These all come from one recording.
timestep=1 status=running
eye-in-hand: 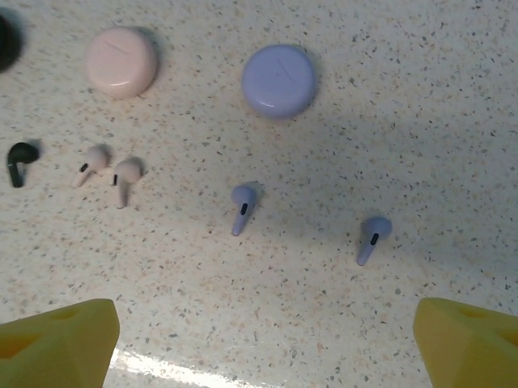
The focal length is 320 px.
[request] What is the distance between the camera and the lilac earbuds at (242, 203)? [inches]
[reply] 8.1 inches.
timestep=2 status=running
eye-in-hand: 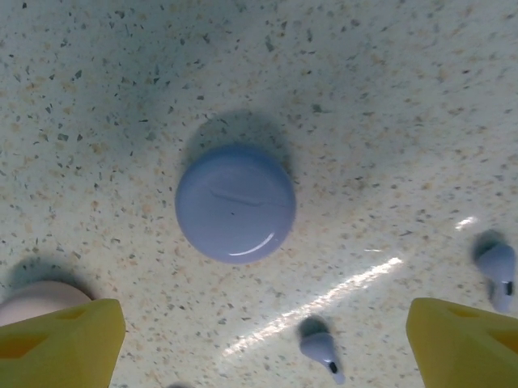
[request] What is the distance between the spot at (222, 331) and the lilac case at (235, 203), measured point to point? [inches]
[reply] 3.0 inches.
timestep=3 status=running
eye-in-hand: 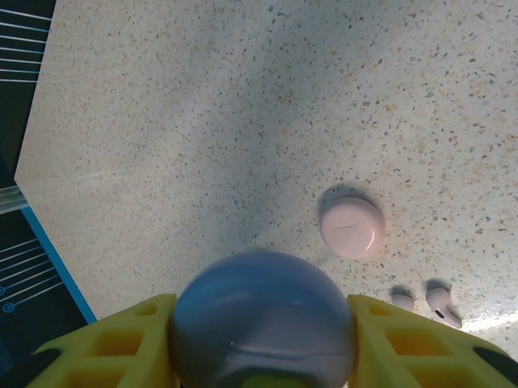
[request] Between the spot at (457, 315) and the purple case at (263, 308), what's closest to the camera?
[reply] The purple case at (263, 308).
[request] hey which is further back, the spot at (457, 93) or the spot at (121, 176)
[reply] The spot at (121, 176).
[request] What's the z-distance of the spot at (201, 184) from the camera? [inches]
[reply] 13.3 inches.
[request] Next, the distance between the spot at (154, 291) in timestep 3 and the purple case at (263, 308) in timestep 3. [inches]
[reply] 16.5 inches.
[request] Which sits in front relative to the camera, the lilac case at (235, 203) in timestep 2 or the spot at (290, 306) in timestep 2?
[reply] The lilac case at (235, 203) in timestep 2.
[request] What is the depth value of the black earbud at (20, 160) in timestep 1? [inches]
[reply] 8.7 inches.
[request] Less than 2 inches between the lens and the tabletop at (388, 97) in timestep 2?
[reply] No.
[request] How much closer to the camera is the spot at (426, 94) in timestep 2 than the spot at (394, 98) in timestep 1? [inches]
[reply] 3.5 inches.
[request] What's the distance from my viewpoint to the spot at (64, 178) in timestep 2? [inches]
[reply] 5.7 inches.
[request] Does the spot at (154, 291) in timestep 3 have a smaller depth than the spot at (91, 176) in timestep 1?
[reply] No.
